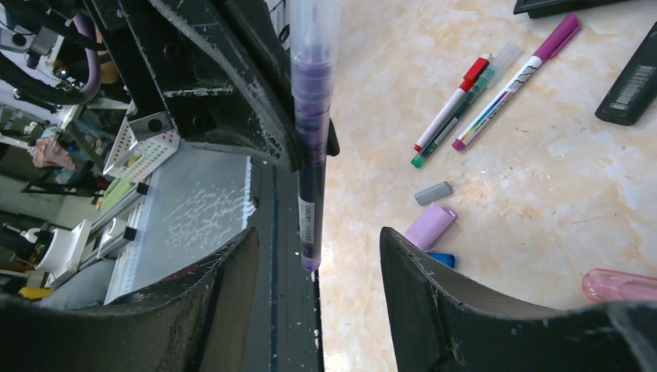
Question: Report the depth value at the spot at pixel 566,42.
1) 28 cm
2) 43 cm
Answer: 1

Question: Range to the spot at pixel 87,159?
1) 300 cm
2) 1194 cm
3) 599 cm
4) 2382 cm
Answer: 1

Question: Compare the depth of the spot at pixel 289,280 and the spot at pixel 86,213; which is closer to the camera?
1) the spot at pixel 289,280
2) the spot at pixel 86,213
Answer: 1

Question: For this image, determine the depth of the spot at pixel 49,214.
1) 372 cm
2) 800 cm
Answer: 1

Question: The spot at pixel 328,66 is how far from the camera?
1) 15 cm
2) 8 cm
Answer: 2

